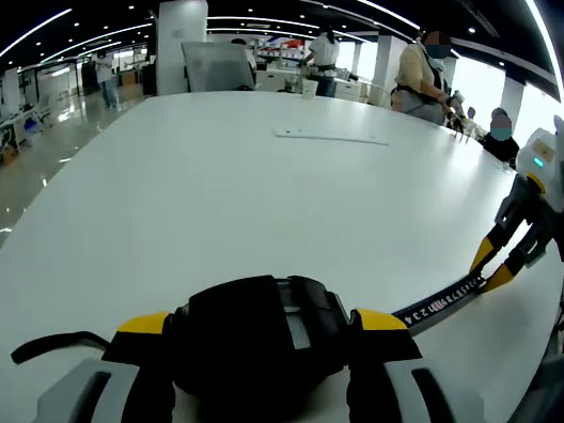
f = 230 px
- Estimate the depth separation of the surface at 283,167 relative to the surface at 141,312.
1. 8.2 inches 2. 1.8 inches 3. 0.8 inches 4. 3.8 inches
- 1
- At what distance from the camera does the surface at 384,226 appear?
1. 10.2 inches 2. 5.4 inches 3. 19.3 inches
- 1
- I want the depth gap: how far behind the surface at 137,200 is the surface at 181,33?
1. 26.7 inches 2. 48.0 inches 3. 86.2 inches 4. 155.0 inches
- 3
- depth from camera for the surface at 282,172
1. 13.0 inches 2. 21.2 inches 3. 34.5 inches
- 1
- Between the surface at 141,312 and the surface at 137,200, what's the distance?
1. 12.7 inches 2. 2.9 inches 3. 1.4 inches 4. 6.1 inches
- 4
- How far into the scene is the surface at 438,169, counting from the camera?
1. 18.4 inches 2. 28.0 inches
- 1
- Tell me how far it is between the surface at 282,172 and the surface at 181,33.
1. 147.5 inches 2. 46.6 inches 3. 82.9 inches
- 1
